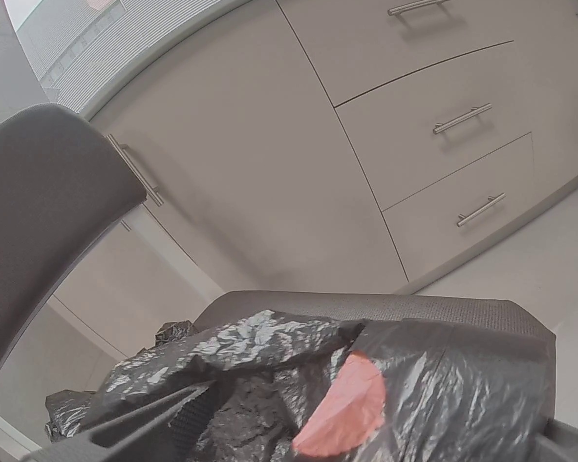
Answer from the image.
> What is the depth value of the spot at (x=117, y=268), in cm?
48.6
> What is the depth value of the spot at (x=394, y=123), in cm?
42.1
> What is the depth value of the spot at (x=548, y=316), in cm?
36.9
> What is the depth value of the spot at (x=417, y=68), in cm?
37.9
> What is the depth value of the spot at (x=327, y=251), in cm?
51.8
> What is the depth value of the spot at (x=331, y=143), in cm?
43.0
